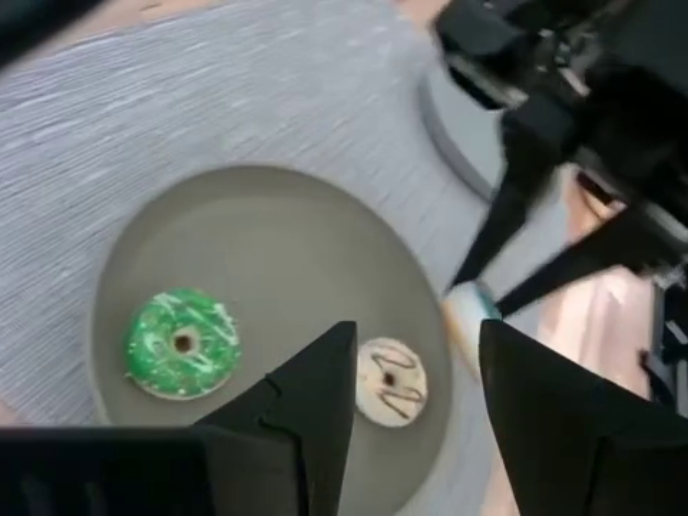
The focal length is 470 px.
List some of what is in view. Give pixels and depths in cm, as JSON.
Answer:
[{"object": "small pale donut", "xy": [389, 380], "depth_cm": 25.9}, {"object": "green donut", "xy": [182, 341], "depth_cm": 20.7}]

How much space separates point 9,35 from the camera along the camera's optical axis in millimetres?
248

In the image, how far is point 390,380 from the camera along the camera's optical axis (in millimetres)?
259

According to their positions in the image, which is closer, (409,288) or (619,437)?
(619,437)

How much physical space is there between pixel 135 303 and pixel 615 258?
0.649 ft

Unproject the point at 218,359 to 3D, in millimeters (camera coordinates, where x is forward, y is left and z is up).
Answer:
(212, 56, -45)

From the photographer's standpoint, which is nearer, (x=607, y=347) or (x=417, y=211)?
(x=417, y=211)

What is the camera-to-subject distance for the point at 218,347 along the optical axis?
0.214m

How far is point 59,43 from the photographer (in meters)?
0.262

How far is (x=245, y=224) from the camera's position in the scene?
268 mm

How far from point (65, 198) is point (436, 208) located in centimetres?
26.3

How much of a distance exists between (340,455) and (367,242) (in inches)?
8.97

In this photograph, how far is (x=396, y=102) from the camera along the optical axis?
422 mm

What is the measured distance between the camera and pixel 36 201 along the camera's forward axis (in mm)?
221

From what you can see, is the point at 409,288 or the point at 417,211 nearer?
the point at 409,288

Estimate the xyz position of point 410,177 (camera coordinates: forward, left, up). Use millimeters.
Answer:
(387, -56, 68)

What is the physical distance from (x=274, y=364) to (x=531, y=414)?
0.598 ft

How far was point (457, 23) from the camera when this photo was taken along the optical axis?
179mm
